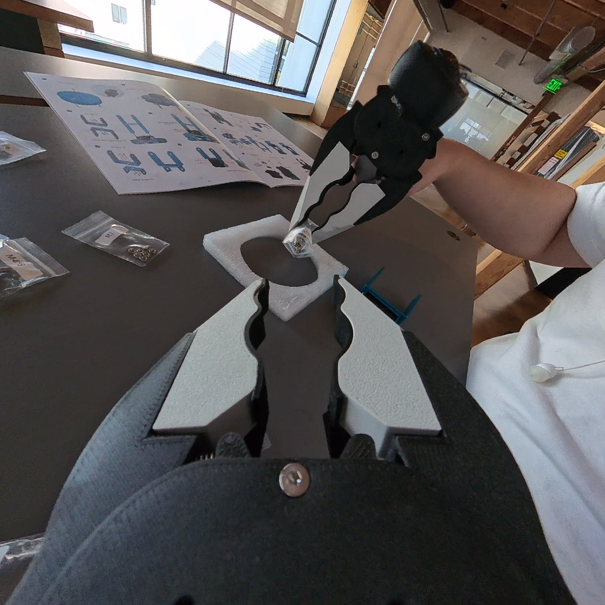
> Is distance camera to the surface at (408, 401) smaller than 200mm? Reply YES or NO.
YES
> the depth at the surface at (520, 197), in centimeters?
30.4cm
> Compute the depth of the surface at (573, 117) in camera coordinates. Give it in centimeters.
298.7cm
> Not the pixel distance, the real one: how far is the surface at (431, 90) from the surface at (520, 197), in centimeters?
24.5cm
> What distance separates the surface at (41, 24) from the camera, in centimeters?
184.0cm
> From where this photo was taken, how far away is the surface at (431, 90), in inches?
5.7in
